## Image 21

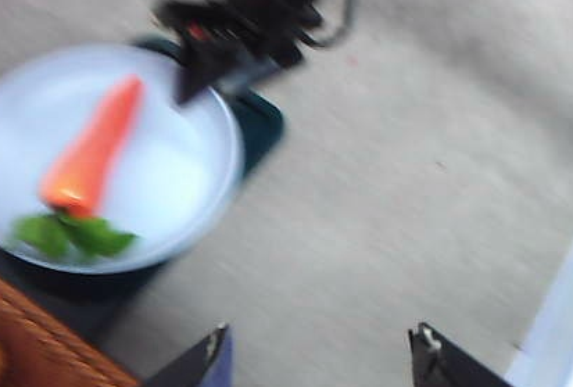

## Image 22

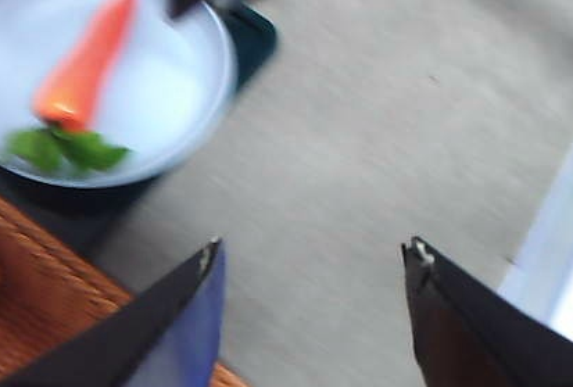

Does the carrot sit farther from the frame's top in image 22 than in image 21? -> No.
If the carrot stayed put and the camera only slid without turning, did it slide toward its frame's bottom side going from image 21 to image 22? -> Yes.
